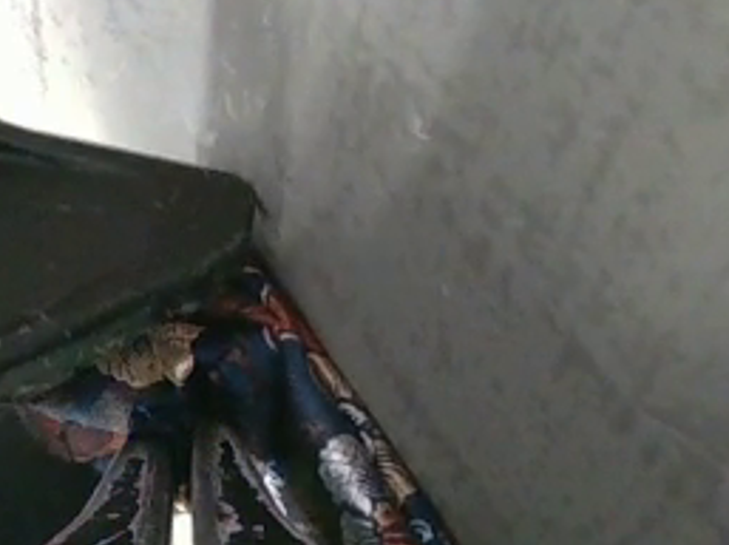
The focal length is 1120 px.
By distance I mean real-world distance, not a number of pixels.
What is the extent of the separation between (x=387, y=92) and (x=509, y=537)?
46 millimetres

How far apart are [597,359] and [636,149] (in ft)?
0.064

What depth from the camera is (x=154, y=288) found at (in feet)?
0.386

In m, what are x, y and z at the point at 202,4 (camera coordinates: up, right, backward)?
(0.030, -0.018, -0.124)

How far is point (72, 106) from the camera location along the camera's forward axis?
0.607 feet

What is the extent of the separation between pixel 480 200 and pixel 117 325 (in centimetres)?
4.6

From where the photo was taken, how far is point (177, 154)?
150mm

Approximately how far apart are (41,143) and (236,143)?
2.3 cm

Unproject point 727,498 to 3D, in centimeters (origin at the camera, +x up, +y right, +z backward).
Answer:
(-1.6, 2.5, -8.2)

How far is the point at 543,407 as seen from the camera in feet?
0.320

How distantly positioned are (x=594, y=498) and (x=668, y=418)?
1.5cm

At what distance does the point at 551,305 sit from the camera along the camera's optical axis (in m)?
0.091

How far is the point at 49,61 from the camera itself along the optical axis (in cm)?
18.6

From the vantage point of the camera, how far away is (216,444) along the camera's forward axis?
0.428 ft

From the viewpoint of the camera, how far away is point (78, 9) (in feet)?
0.531

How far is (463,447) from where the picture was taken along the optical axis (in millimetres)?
113

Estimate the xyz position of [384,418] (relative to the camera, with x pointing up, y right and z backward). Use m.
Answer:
(-0.017, 0.002, -0.127)

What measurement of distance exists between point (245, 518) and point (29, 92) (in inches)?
4.97
